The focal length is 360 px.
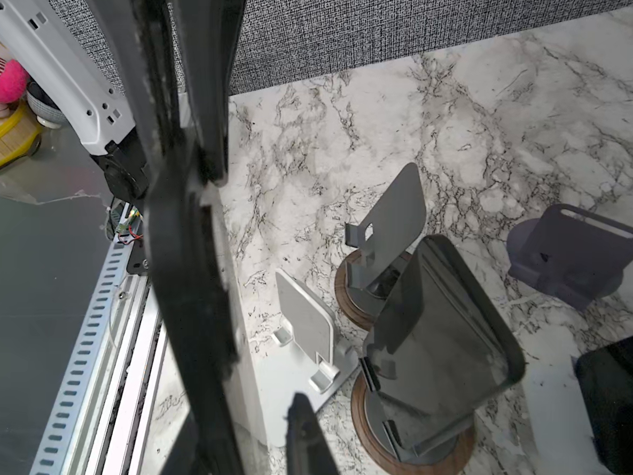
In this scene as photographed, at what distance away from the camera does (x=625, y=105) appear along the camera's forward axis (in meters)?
0.495

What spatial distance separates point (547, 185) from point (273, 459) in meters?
0.388

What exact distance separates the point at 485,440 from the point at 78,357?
1.386 ft

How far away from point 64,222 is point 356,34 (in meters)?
0.589

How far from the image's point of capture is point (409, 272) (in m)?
0.227

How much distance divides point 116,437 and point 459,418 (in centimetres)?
32.7

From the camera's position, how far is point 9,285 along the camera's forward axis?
1.523 ft

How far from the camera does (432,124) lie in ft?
1.714

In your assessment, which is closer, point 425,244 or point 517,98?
point 425,244

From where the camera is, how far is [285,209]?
1.568ft

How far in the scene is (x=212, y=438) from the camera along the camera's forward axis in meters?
0.071

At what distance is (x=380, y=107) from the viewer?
0.557 m

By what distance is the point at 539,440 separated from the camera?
0.324 metres

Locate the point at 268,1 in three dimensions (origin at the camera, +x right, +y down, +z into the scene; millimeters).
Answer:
(-83, -377, 587)

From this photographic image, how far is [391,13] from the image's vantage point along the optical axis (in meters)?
0.629

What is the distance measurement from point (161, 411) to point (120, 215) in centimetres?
28.8

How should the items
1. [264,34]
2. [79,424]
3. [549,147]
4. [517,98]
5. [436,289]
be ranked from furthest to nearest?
[264,34] > [517,98] > [549,147] > [79,424] > [436,289]

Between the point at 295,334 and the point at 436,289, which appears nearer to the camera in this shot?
the point at 436,289

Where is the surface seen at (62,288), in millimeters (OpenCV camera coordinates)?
(-363, 71, 451)

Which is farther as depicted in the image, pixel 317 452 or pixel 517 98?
pixel 517 98

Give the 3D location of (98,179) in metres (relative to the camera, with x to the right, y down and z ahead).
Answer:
(-0.384, -0.095, 0.562)

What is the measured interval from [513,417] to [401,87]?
0.419 meters

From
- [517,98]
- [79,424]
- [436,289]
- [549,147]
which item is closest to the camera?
[436,289]
